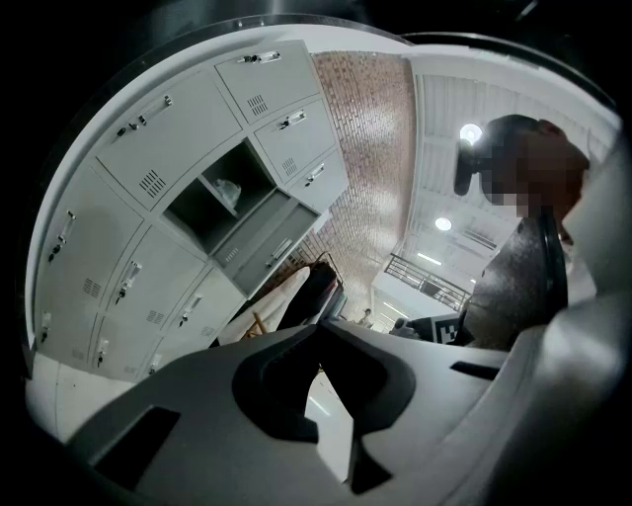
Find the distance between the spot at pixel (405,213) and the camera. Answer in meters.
4.22 meters
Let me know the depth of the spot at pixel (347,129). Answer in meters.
1.24 meters
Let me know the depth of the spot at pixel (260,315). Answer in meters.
1.09 meters
